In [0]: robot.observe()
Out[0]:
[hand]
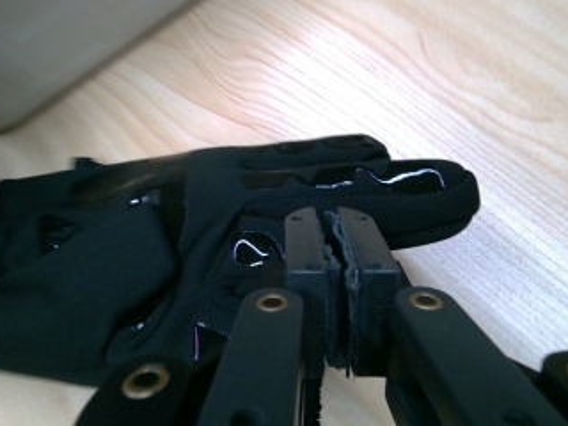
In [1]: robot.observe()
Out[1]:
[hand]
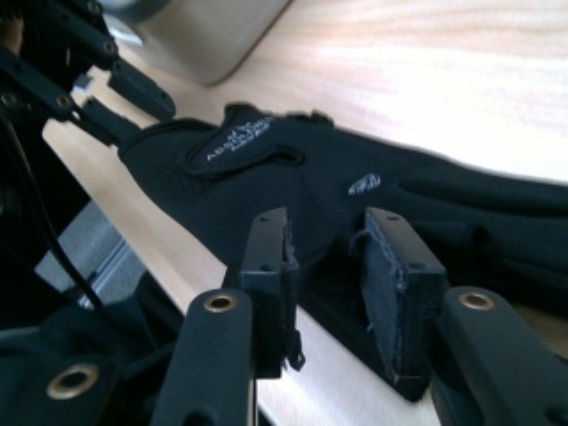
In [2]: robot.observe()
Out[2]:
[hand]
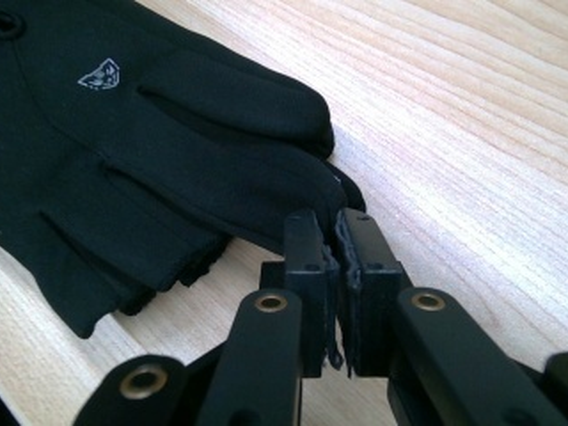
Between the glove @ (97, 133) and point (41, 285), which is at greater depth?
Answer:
The glove @ (97, 133)
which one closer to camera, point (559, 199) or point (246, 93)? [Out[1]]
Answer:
Point (559, 199)
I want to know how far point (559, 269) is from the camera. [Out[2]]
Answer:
12.0 centimetres
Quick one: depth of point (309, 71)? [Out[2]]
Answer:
16.0 centimetres
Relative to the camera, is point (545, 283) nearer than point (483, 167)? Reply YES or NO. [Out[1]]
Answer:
YES
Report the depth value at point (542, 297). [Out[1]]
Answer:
12.7 centimetres
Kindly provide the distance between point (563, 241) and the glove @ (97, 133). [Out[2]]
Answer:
15.9 centimetres
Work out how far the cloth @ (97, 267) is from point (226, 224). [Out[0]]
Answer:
5.1 centimetres
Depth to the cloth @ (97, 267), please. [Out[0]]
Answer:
14.5 centimetres
